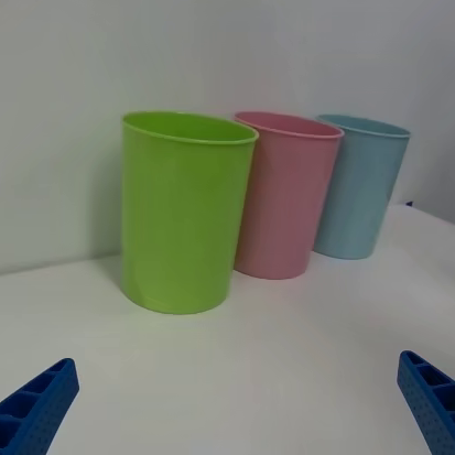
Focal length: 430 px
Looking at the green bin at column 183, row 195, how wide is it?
Looks like 13.6cm.
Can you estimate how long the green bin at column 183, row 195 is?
Roughly 25.7cm at its longest.
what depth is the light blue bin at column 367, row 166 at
66.5cm, roughly.
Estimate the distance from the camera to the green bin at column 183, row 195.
It's roughly 45.3cm from the lens.
